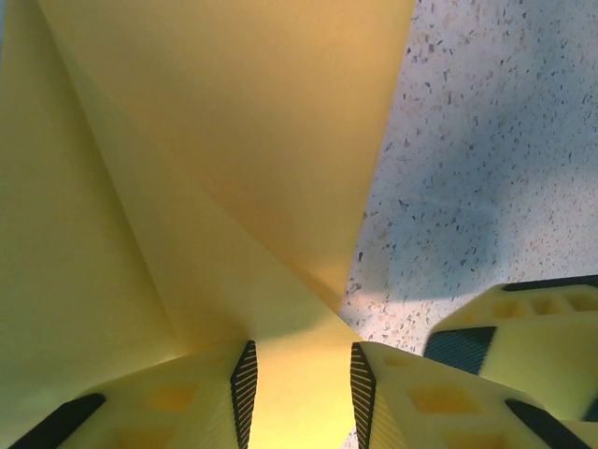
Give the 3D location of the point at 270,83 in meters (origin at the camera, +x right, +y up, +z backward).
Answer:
(-0.007, 0.035, -0.092)

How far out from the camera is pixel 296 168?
103 millimetres

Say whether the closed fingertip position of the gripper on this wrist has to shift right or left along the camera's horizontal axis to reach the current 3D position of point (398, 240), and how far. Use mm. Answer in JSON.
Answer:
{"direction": "right", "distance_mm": 37}

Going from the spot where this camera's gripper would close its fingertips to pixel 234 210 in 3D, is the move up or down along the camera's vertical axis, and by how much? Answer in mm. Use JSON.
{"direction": "up", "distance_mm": 38}

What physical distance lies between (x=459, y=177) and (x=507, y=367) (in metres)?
0.075

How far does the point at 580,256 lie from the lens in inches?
10.92

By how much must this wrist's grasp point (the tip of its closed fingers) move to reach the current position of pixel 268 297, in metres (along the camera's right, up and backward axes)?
(-0.010, 0.013, -0.012)

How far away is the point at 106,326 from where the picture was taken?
0.083 m

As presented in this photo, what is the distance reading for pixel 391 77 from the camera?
11.6cm

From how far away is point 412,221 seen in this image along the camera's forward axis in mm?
142

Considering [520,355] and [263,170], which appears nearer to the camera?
[263,170]

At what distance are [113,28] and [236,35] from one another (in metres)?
0.026

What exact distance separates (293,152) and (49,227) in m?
0.060

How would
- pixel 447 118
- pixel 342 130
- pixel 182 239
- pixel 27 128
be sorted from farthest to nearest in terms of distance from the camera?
pixel 447 118 > pixel 342 130 > pixel 182 239 > pixel 27 128

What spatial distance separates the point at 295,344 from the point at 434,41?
0.112 metres

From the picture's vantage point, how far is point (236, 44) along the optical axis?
0.277 feet

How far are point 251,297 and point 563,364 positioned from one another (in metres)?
0.102

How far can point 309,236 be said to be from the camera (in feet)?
0.368

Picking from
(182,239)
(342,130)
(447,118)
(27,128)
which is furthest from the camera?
(447,118)

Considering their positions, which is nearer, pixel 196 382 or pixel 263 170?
pixel 196 382

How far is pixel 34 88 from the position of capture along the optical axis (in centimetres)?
6.6

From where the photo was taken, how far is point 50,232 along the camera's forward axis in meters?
0.072

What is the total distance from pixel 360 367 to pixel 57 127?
8.1 centimetres

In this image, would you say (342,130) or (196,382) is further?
(342,130)

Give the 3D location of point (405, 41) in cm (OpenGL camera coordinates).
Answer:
(3.4, 5.8, -11.6)

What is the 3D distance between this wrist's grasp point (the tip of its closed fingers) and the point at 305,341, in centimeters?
2.6

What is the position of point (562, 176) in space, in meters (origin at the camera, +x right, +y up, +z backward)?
(0.158, 0.029, -0.217)
